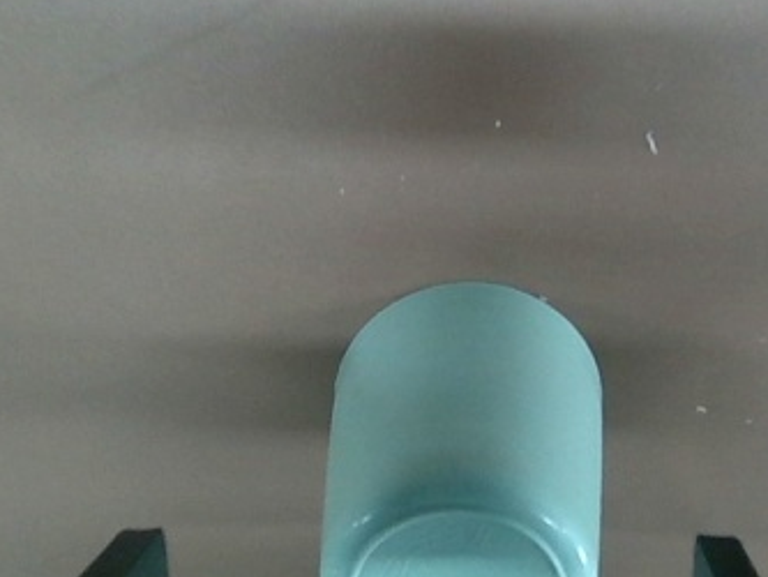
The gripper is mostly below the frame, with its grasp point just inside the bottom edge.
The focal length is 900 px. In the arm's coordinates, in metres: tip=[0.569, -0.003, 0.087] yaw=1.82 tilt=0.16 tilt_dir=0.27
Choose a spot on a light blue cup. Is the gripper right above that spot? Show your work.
Light blue cup: pixel (464, 435)
Where the gripper would land: (440, 554)
Gap right in the image: about 0.004 m
Gap up in the image: about 0.013 m
Image right, in the arm's axes = (cos(yaw), sin(yaw)) = (cos(1.82), sin(1.82)) = (-0.247, 0.969)
Image up, in the arm's axes = (-sin(yaw), cos(yaw)) = (-0.969, -0.247)
Move = gap right * image right + gap up * image up = 0.004 * (-0.247, 0.969) + 0.013 * (-0.969, -0.247) = (-0.014, 0.001) m
Goal = tip + move = (0.569, -0.003) + (-0.014, 0.001) = (0.555, -0.002) m
Length of the move = sqrt((-0.014)^2 + 0.001^2) = 0.014 m
Lined up (within 0.02 m)? 0.014 < 0.02, so yes
